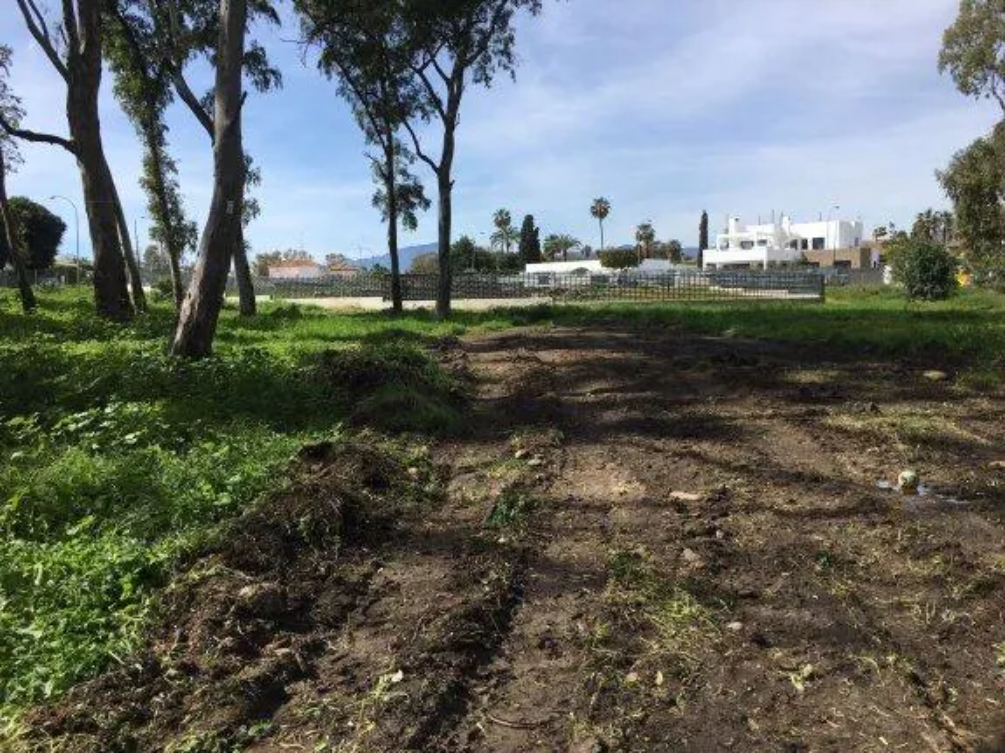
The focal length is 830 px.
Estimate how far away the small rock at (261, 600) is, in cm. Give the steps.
Edges: (237, 595), (286, 595)
True span ≈ 22.3 cm
Span in the image = 286 − 237 = 49 px
Distance from the camera = focal length × true span / span in the image = 830 × 22.3 / 49 = 377.7 cm
